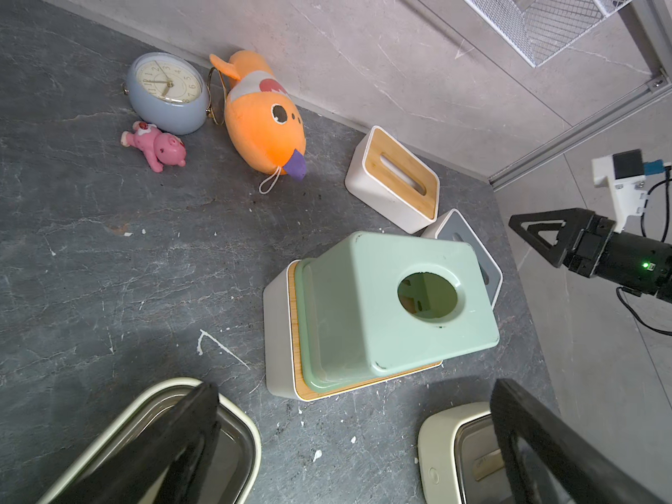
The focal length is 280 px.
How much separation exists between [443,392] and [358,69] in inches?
21.89

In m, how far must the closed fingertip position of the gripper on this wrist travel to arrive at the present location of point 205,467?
0.051

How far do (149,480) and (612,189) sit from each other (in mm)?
444

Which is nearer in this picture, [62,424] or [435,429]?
[62,424]

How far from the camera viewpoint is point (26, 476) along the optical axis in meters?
0.244

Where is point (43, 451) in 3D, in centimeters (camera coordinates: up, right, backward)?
(-15.0, -23.4, -25.2)

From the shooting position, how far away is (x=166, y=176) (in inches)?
14.37

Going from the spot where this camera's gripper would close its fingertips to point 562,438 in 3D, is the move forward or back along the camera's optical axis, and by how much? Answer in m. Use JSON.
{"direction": "back", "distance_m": 0.032}

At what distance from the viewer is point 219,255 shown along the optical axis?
36.6 centimetres

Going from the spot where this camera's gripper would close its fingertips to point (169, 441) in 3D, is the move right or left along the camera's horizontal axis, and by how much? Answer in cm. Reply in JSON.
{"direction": "left", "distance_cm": 5.0}

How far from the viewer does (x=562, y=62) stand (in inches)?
19.86

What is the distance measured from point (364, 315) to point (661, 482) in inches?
31.50

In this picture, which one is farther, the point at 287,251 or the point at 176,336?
the point at 287,251

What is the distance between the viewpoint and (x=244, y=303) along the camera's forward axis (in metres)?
0.363

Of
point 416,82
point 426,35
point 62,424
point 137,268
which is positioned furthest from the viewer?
point 416,82

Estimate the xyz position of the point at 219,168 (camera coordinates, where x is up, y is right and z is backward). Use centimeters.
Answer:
(11.0, -15.9, -40.2)

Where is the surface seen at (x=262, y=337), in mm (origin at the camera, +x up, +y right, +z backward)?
(-97, -89, -360)

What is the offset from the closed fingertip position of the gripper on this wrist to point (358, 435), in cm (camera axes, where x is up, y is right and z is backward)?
(-17.8, 2.3, -28.2)

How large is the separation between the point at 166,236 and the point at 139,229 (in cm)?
2.7

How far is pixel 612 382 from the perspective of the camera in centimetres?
59.9

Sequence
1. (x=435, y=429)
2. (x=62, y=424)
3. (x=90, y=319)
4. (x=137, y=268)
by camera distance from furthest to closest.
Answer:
(x=435, y=429)
(x=137, y=268)
(x=90, y=319)
(x=62, y=424)

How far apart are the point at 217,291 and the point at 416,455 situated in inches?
13.78

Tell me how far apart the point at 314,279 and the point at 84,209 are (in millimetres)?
258

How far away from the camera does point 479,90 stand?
55.5 cm

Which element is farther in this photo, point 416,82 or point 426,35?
point 416,82

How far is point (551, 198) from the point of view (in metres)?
0.728

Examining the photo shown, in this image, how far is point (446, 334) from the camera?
0.245 metres
